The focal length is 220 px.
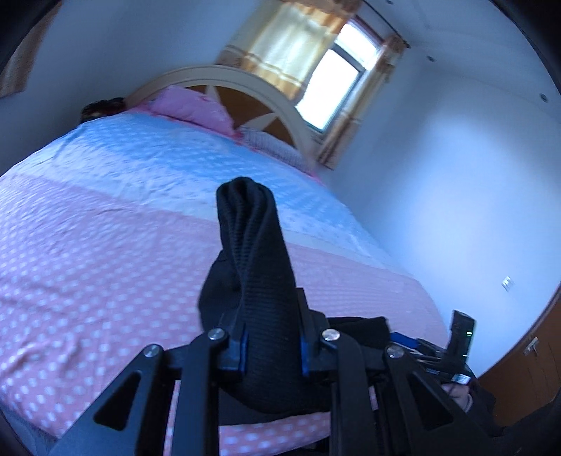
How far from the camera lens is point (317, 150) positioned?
78.24 inches

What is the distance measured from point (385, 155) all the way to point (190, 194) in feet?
7.596

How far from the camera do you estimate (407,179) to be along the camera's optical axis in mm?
1783

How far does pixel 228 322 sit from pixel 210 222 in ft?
1.327

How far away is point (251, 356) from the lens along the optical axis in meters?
0.076

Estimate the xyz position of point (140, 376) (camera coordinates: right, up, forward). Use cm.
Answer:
(-4.8, -4.9, 5.5)

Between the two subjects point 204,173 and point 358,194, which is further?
point 358,194

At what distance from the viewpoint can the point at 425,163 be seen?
161.1 cm

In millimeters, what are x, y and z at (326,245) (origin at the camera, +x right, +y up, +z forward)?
(178, -17, 719)

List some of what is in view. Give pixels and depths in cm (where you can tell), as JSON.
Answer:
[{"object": "pants", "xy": [256, 267], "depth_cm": 10.2}, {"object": "wall", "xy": [456, 175]}]

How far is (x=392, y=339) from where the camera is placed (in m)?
0.344

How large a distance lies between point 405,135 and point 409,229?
1.107 meters

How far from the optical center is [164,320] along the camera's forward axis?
240mm

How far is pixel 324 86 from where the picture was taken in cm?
169.5

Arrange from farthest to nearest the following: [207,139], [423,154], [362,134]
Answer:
1. [362,134]
2. [423,154]
3. [207,139]

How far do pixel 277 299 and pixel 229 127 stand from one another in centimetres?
149.0

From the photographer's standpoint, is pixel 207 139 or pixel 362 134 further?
pixel 362 134

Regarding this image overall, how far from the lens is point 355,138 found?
1.998m
